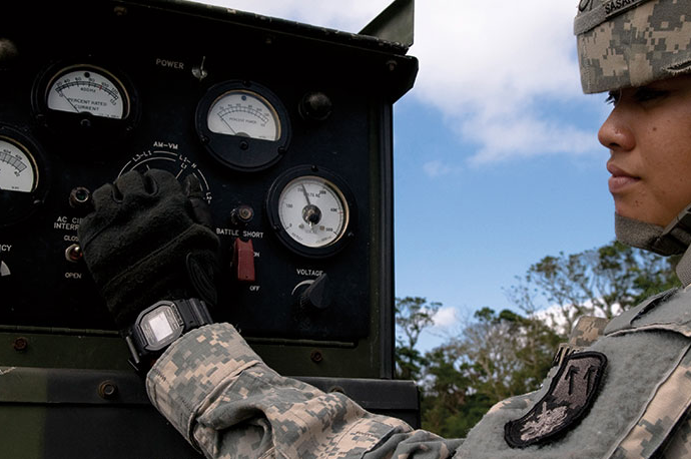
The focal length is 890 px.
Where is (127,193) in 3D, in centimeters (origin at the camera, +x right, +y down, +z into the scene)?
(-45, -7, 184)

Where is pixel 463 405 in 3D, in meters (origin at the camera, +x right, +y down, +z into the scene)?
(1.56, 2.34, 11.75)

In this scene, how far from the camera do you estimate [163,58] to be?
7.31 ft

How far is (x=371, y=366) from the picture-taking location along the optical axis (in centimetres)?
230

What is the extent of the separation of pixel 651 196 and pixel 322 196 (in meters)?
0.97

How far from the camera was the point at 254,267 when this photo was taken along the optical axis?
2.20 m

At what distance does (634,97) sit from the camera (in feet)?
5.36

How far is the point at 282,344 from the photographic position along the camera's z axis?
221 cm

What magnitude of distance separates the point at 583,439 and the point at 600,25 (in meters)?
0.85

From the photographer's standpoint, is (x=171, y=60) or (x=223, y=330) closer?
(x=223, y=330)

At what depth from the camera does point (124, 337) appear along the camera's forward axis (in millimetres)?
1866

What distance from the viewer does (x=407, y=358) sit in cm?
1102

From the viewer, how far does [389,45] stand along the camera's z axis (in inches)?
93.5

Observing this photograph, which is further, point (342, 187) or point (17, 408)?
point (342, 187)

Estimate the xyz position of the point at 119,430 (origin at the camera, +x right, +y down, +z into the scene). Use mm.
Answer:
(-474, 422, 1893)

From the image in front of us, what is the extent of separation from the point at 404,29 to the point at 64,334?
1188 millimetres

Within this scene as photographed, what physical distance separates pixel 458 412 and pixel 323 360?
9.32 metres

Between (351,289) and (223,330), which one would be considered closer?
(223,330)

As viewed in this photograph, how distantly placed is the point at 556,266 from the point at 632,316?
39.0ft

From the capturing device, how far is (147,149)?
7.12 feet

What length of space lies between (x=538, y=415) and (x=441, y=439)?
8.1 inches

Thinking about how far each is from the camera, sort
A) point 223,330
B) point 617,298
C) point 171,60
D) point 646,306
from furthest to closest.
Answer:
point 617,298, point 171,60, point 223,330, point 646,306

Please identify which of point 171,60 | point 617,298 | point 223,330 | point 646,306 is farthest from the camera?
point 617,298
